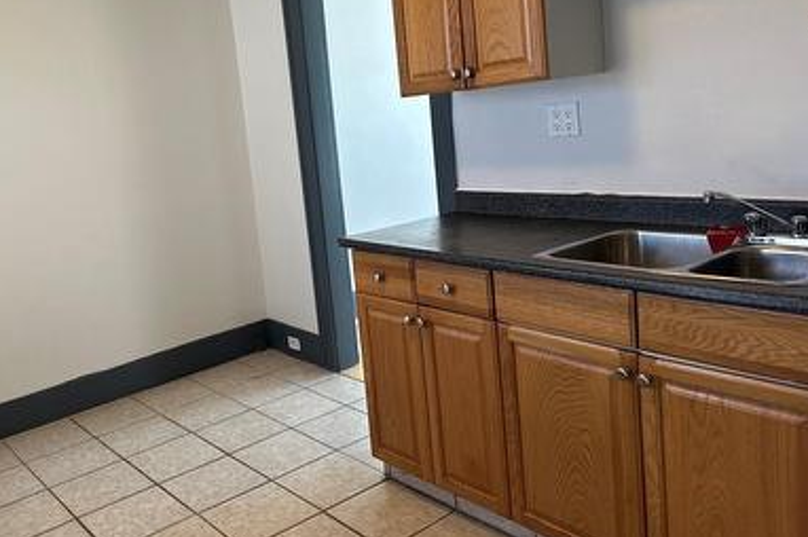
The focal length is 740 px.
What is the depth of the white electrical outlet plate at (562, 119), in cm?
250.0
